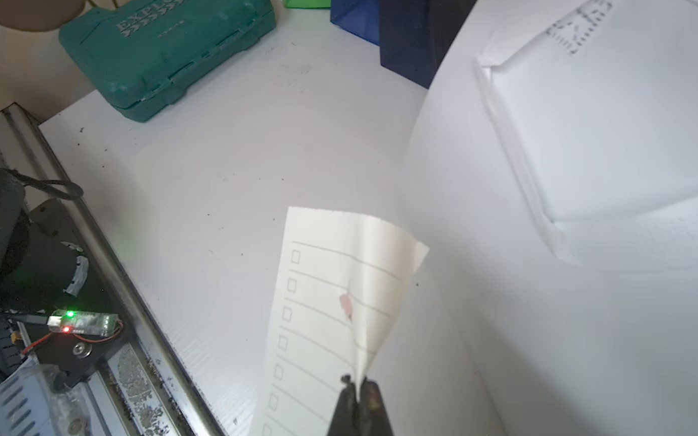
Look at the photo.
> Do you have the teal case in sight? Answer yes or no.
yes
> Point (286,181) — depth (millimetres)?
I'd estimate 369 millimetres.
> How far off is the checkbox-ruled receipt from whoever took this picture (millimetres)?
It's roughly 118 millimetres from the lens.
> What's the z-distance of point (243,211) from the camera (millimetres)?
Looks like 359 millimetres.
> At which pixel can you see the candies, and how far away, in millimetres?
I can't see the candies here.
